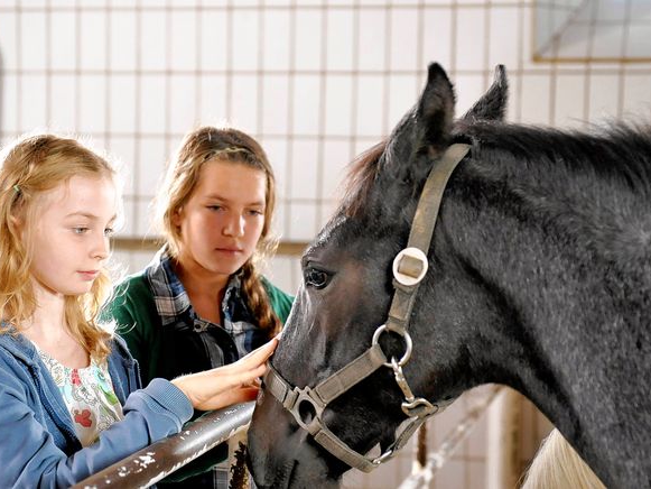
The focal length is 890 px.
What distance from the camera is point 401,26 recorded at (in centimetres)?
386

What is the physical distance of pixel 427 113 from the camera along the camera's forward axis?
44.0 inches

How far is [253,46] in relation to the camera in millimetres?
4015

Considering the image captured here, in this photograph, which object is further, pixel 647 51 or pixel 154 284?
pixel 647 51

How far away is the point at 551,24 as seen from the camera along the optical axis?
148 inches

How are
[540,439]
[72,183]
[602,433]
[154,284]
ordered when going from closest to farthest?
[602,433]
[72,183]
[154,284]
[540,439]

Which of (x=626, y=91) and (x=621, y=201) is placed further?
(x=626, y=91)

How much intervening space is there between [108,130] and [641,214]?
344 centimetres

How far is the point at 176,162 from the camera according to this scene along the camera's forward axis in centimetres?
196

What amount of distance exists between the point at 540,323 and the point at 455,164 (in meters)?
0.23

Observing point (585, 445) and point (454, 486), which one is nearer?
point (585, 445)

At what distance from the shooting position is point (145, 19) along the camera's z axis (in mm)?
4107

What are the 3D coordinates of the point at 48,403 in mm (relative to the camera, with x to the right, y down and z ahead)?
(-371, 212, 1202)

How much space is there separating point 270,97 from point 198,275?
2249mm

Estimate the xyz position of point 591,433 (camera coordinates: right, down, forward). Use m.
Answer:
(0.32, 0.23, 1.07)

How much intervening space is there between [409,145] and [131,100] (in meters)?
3.22

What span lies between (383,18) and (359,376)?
2.94 metres

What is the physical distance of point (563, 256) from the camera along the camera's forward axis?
107 cm

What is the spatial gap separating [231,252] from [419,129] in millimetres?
793

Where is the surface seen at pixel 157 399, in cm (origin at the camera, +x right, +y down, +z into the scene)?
(-23, 22, 125)

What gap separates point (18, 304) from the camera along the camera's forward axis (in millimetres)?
1231

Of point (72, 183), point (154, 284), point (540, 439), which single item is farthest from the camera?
point (540, 439)

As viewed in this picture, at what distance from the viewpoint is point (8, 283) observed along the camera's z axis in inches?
48.3
